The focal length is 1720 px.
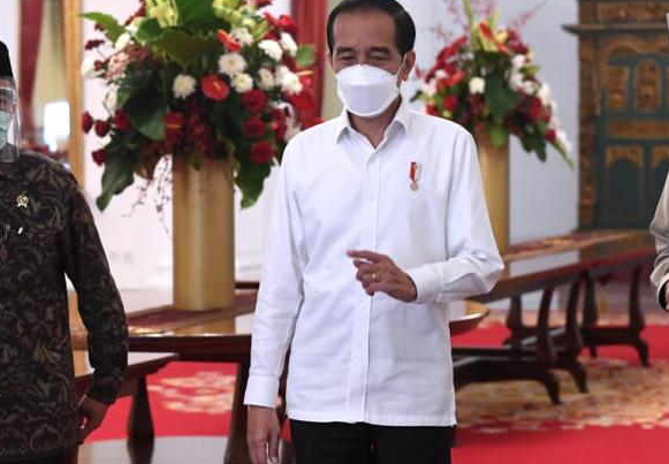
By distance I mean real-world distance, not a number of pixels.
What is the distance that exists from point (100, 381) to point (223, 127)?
2.48 meters

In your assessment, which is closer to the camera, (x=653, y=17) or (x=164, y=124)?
(x=164, y=124)

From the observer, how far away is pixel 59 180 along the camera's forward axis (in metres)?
3.23

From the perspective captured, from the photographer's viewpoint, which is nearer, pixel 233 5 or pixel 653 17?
pixel 233 5

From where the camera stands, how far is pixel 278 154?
5848 mm

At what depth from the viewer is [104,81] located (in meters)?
5.76

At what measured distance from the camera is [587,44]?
1441 centimetres

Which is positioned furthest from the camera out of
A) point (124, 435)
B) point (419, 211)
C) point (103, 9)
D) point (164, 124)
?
point (103, 9)

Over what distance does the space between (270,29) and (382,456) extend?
2873 mm

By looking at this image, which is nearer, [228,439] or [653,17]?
[228,439]

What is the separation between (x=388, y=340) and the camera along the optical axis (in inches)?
123

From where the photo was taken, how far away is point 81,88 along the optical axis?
12.6 m

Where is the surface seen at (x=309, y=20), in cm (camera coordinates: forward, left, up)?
(1302, 19, 161)

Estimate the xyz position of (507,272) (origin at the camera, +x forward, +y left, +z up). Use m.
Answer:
(7.62, -0.76, -0.18)

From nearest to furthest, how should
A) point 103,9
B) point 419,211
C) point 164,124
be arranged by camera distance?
point 419,211 < point 164,124 < point 103,9

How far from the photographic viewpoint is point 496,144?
26.7 feet

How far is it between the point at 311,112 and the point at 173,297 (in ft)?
2.62

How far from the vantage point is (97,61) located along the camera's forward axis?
5785 millimetres

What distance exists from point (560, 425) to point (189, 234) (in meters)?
2.56

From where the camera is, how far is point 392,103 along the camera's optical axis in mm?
3173

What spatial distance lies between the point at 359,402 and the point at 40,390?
0.58m

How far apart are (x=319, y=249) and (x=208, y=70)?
256cm

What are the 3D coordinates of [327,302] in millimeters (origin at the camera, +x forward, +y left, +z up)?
(3148, 13, -128)
